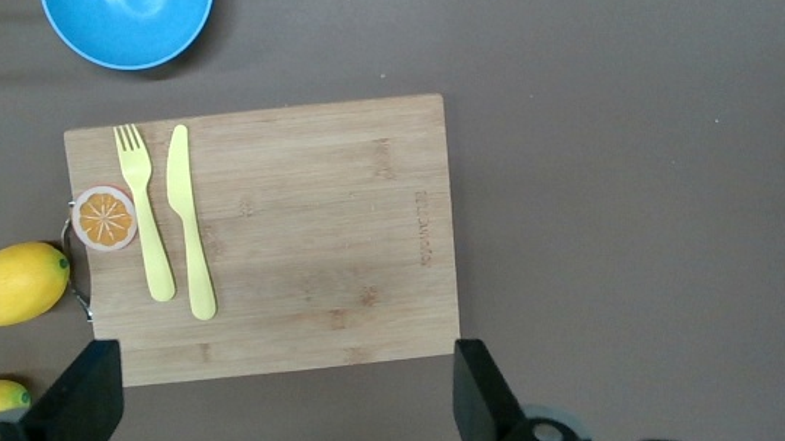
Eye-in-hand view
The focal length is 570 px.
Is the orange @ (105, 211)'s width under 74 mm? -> yes
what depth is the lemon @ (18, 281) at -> That's 454 mm.
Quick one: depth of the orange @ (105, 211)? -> That's 486 mm.
